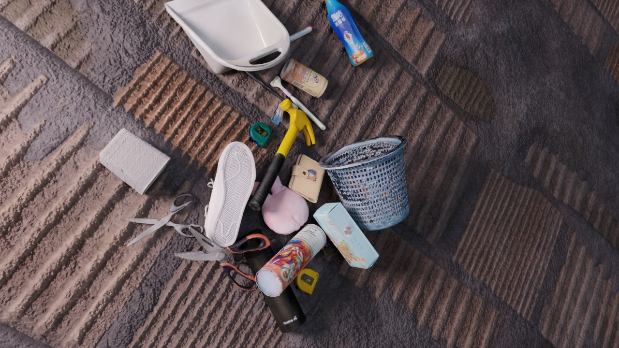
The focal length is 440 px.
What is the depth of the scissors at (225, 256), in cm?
95.6
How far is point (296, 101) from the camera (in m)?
1.155
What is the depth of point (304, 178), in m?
1.112
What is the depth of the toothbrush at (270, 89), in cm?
113.5
